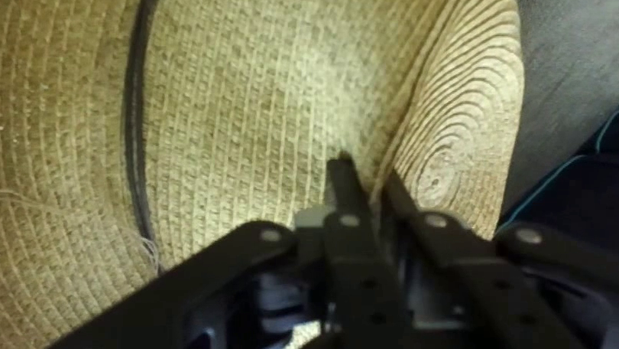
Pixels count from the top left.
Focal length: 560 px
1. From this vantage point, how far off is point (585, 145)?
72.9 centimeters
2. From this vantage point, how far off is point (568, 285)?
11.6 centimeters
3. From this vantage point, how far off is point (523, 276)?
10.5 centimeters
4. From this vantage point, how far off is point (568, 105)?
72.7 centimeters
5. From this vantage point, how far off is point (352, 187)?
15.0 centimeters
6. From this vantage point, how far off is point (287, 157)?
18.0 centimeters
